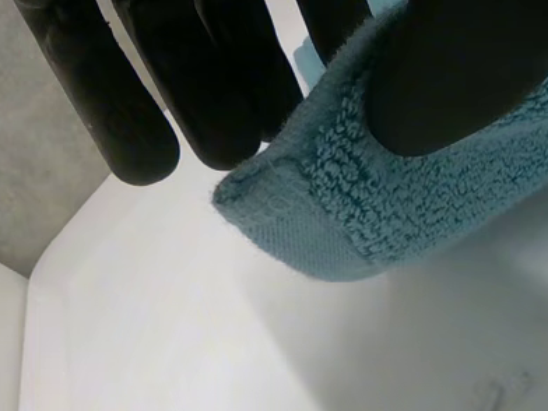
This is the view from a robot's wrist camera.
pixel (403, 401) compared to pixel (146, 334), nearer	pixel (403, 401)
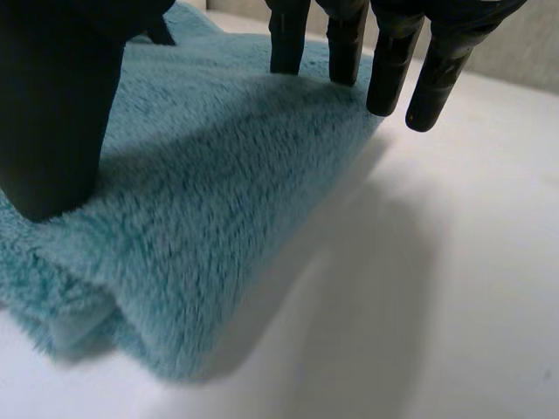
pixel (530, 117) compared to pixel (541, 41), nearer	pixel (530, 117)
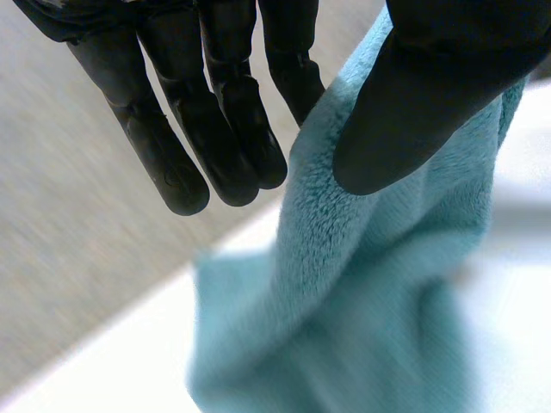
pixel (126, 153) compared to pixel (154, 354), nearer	pixel (154, 354)
